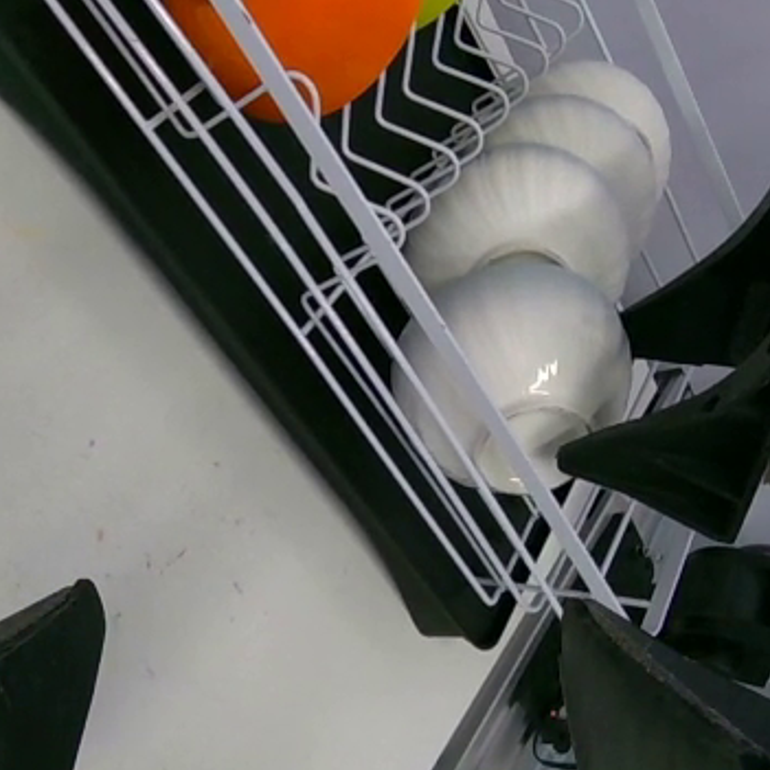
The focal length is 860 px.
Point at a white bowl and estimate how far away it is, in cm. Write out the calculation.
Pixel: (525, 198)
Edge pixels: (430, 213), (625, 225)
Size in the image = √((625 − 430)² + (225 − 213)²) = 195 px
Actual size ≈ 9.7 cm
Distance from the camera = focal length × actual size ÷ size in the image = 860 × 9.7 ÷ 195 = 42.8 cm
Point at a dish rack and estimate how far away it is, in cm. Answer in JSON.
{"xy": [198, 202], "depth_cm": 36.8}
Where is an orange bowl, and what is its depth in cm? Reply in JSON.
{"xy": [334, 31], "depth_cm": 31.8}
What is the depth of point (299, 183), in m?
0.408
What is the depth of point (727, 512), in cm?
35.3
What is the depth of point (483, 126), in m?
0.455
